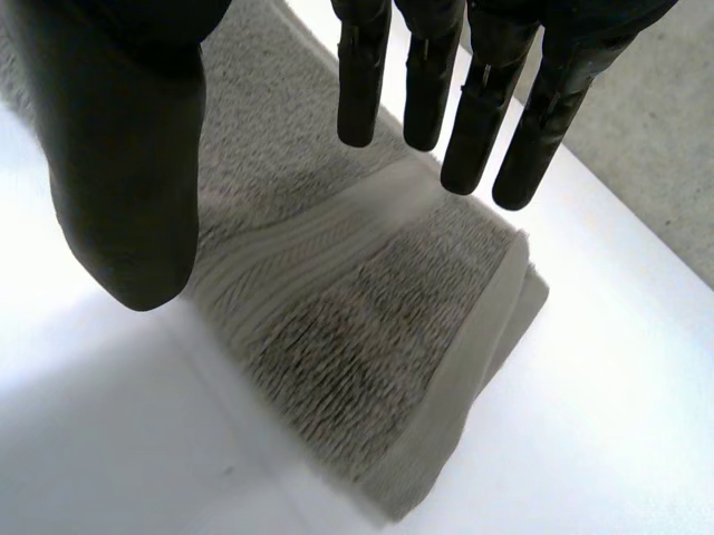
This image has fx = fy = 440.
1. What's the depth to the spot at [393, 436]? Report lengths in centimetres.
roughly 16.7 centimetres
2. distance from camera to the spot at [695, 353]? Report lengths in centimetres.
roughly 35.5 centimetres
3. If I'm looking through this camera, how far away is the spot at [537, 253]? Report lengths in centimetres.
roughly 31.5 centimetres
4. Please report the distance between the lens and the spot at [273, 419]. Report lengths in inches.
roughly 5.9 inches
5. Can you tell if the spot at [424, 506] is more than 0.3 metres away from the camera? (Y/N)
N
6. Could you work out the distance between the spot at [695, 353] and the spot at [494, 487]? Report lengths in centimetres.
roughly 28.8 centimetres
